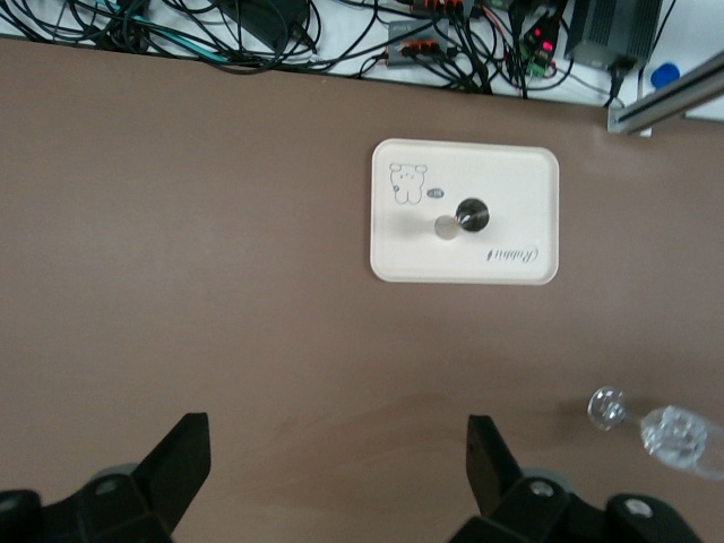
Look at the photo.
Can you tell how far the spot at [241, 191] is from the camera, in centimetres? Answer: 66.1 centimetres.
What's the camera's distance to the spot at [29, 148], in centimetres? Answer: 62.5 centimetres.
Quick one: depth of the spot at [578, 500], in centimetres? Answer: 10.9 centimetres.
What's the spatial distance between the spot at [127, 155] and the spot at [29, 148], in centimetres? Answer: 13.2 centimetres.
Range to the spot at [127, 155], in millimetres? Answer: 641 millimetres.
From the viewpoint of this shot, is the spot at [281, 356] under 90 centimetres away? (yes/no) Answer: Yes.
